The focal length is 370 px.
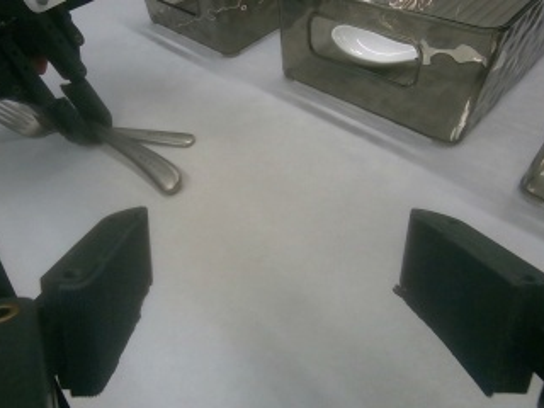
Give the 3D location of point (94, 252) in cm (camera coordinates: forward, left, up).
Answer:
(7.2, 3.6, -1.0)

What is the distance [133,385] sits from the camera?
0.166m

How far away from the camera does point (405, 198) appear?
0.731 feet

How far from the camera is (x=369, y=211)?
0.718 feet

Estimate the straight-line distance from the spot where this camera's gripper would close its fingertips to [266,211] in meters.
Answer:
0.112

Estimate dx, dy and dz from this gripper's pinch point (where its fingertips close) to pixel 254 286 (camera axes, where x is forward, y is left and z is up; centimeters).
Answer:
(8.1, 0.9, -3.7)

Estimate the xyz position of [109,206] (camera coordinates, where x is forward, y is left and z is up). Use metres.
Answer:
(0.237, 0.108, -0.002)

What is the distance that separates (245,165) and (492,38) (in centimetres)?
15.1

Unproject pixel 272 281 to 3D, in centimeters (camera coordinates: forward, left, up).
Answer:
(19.5, 0.0, -4.1)

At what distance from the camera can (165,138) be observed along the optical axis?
0.273 metres

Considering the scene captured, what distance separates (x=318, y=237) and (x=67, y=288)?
16.1 cm

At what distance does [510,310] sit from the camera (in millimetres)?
70

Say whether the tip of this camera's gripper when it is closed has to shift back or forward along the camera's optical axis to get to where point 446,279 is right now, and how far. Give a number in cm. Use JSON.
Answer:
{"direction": "back", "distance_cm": 2.7}

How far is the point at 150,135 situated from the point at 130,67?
0.118 metres

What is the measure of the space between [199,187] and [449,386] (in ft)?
0.559

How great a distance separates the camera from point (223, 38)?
1.088 ft

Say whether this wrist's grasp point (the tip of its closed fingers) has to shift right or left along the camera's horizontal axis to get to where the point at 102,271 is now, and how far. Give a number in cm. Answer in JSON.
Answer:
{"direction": "left", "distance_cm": 3.2}

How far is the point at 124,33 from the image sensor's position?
0.397 m

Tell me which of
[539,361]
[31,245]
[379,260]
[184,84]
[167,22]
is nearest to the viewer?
[539,361]

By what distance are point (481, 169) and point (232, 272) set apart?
0.162m

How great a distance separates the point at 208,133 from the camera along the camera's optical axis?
0.906ft

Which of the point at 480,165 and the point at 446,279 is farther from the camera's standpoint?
the point at 480,165

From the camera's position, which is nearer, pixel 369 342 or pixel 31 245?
pixel 369 342

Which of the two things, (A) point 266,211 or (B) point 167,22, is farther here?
(B) point 167,22

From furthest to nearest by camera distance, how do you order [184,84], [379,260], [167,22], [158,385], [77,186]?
1. [167,22]
2. [184,84]
3. [77,186]
4. [379,260]
5. [158,385]

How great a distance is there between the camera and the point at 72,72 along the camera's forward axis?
262mm

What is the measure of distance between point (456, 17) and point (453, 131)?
17.2 centimetres
